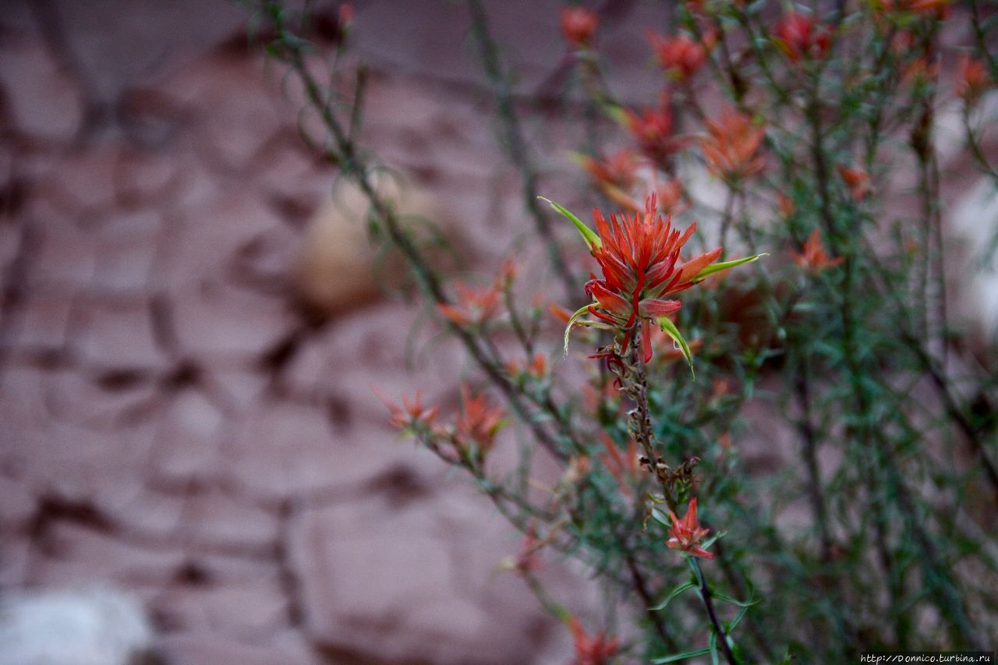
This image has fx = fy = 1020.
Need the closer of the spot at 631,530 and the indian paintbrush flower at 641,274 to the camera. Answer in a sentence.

Of the spot at 631,530 and the indian paintbrush flower at 641,274, the shallower in depth is the indian paintbrush flower at 641,274.

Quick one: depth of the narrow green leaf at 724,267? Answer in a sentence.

In this image, the depth of the narrow green leaf at 724,267 is roughly 28cm.

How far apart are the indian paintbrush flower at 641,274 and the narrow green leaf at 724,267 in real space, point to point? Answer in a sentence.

The 3D distance between the indian paintbrush flower at 641,274 and the narrow green leaf at 724,267 comes to 3cm.

